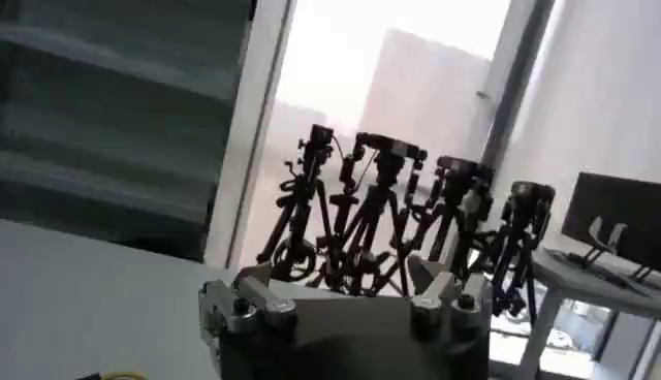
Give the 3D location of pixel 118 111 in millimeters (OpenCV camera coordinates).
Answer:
(-812, -321, 1272)

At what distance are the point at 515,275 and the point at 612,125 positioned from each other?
3.581 feet

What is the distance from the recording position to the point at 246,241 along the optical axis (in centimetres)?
151.4

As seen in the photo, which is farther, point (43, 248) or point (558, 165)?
point (558, 165)

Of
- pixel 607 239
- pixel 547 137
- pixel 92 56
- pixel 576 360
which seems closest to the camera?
pixel 92 56

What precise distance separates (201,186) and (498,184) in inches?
53.47

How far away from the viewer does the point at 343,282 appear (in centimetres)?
122.5

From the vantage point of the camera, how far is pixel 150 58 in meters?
1.283

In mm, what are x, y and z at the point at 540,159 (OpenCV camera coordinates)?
(1012, -182, 1668)

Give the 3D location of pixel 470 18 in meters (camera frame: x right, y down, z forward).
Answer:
(0.618, -0.812, 1.545)

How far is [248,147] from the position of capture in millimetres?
1335

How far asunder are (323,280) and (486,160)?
1019 mm

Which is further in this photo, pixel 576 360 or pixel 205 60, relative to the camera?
pixel 576 360

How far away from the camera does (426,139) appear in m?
1.635

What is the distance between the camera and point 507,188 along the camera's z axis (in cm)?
167.8

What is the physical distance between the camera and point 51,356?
298mm

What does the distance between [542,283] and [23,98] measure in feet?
6.615

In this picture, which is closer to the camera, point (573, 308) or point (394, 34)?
point (394, 34)

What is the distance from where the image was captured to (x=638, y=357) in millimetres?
1887

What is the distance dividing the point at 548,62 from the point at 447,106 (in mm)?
511

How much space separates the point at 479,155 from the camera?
168.1 centimetres

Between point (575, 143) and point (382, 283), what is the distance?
121.2cm

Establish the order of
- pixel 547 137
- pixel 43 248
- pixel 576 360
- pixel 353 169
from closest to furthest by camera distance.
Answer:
pixel 43 248
pixel 353 169
pixel 547 137
pixel 576 360
